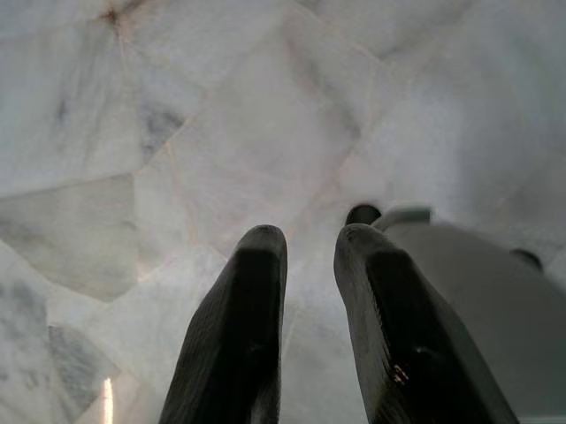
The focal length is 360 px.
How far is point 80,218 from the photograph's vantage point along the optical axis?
77.5 cm

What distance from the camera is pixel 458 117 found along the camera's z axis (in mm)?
630

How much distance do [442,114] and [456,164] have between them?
0.304ft

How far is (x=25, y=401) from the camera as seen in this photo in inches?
32.87

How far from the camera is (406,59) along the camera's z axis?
0.64 metres

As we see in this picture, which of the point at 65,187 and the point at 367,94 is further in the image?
the point at 65,187

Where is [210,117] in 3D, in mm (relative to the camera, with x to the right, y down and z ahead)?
(-146, -182, 703)

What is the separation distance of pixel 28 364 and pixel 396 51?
103.4cm

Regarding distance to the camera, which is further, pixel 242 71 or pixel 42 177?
pixel 42 177

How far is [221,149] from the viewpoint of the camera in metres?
0.70

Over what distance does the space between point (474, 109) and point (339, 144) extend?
0.792ft

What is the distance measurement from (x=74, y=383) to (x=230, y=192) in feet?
1.89

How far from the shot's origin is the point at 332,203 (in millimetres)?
670

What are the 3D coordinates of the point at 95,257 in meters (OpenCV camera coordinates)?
(-0.409, 0.100, 0.773)

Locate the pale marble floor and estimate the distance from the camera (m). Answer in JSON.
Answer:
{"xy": [221, 116], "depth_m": 0.699}

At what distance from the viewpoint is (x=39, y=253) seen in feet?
2.63

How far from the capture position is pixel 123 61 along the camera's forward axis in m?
0.73
